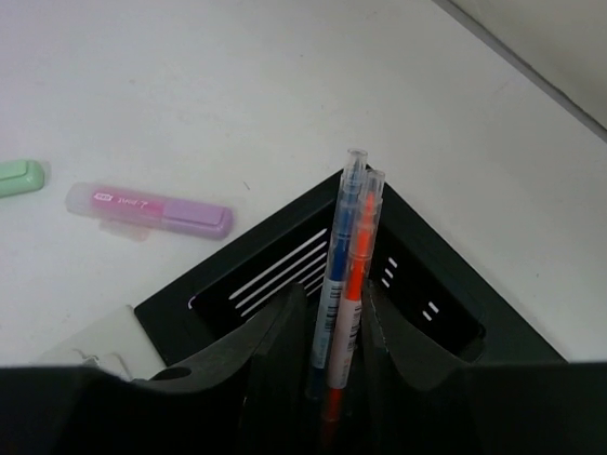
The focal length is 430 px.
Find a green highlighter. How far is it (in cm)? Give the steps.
Position in the image: (23, 176)
Endpoints: (22, 160), (22, 192)
Size in the image = 192 − 160 = 32 px
True size ≈ 2.3 cm
Depth = focal length × true size / size in the image = 430 × 2.3 / 32 = 30.9 cm
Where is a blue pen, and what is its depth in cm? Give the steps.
Position in the image: (354, 171)
Endpoints: (309, 396), (358, 150)
Size in the image = √((358 − 309)² + (396 − 150)²) = 251 px
True size ≈ 10.1 cm
Depth = focal length × true size / size in the image = 430 × 10.1 / 251 = 17.3 cm
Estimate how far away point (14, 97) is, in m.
0.35
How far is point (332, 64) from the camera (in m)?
0.39
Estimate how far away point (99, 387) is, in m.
0.04
